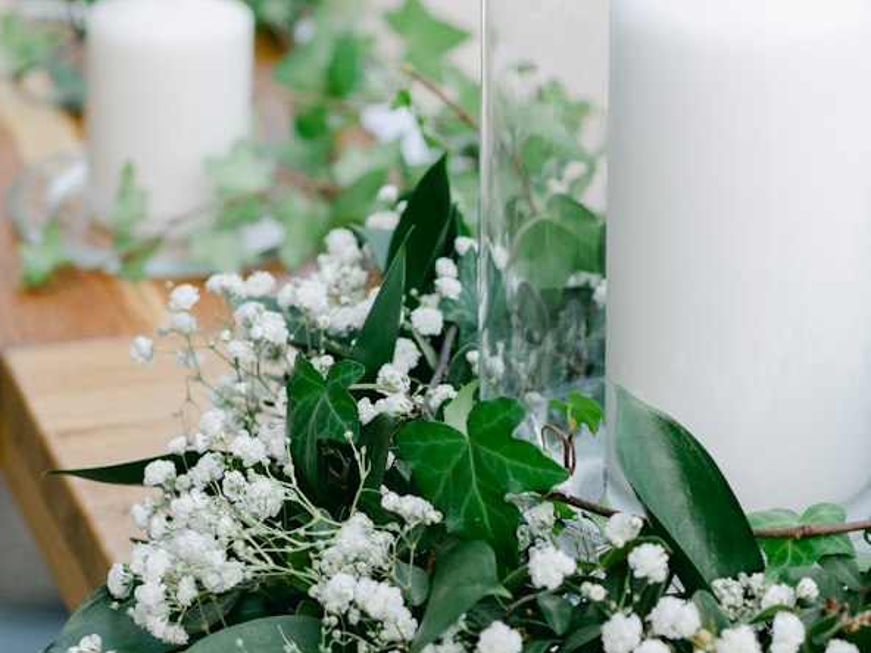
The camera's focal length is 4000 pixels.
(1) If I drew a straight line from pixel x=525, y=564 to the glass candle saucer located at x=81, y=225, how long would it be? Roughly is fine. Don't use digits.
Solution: Thirty-six centimetres.
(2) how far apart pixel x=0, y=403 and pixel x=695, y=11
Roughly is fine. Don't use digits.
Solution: Thirty-six centimetres.
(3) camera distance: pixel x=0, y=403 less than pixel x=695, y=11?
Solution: No.
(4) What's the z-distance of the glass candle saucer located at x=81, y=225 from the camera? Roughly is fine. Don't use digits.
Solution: One hundred forty-three centimetres.
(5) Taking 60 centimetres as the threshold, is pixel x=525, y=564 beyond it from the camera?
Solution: Yes.
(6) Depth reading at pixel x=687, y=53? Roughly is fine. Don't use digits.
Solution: One hundred twelve centimetres.
